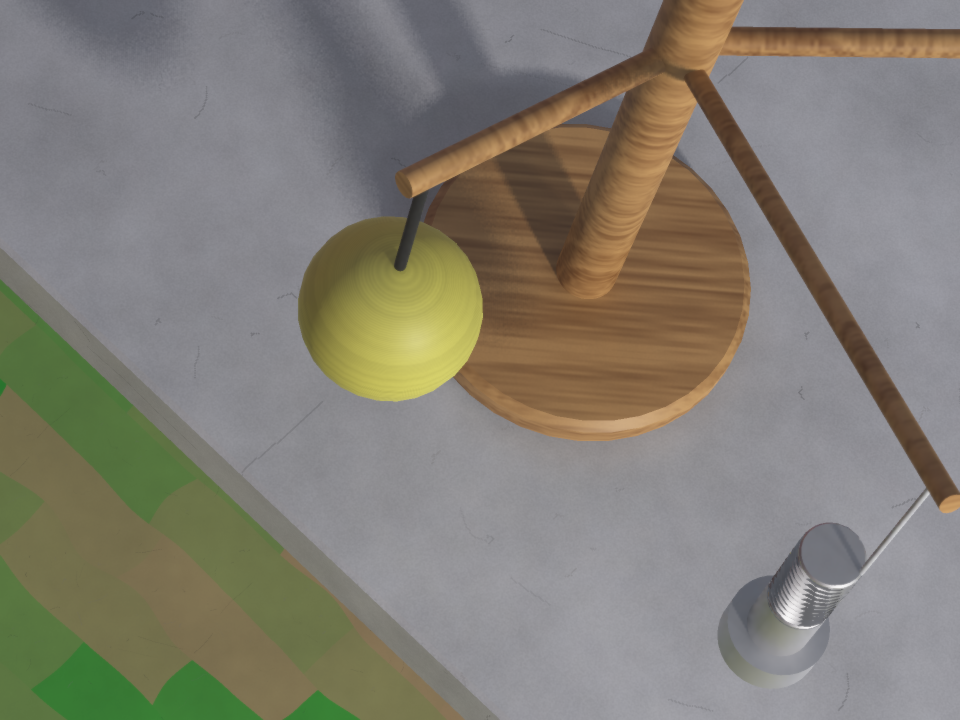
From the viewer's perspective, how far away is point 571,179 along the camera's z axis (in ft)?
3.343

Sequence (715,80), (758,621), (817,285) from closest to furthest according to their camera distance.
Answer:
(817,285)
(758,621)
(715,80)

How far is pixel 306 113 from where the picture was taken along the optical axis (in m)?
1.030

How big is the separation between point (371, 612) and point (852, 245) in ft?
0.718

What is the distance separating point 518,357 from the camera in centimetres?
99.0

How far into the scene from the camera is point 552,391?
0.987 meters

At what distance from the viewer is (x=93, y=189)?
1.006 metres

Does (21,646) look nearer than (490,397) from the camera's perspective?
No

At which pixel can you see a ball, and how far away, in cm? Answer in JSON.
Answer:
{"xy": [389, 310], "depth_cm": 87.4}

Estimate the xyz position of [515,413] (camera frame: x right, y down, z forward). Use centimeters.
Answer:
(1.2, 1.8, 98.5)

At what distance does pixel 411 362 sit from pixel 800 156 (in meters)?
0.230

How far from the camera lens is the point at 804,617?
0.834 metres

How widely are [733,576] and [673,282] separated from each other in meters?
0.104

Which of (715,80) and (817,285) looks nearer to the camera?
(817,285)

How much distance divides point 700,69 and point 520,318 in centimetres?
16.5

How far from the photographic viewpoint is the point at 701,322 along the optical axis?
39.56 inches

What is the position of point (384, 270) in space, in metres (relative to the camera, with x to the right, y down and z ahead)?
(-0.028, -0.027, 0.876)

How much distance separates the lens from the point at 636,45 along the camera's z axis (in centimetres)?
106.0
